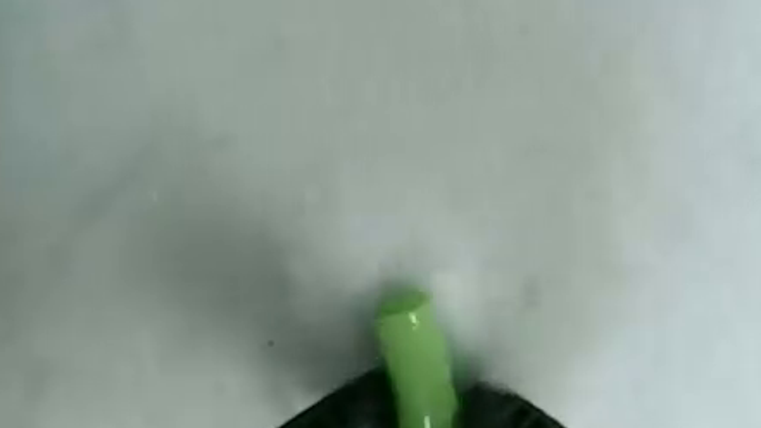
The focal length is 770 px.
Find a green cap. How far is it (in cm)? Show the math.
Position in the image: (420, 366)
Endpoints: (393, 385), (450, 372)
Span in pixels = sqrt((450 - 393)^2 + (385 - 372)^2) = 58 px
Actual span: about 1.0 cm
Depth = focal length * actual span / span in pixels = 770 * 1.0 / 58 = 13.3 cm
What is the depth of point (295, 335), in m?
0.137
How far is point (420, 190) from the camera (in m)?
0.129
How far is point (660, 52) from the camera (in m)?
0.123
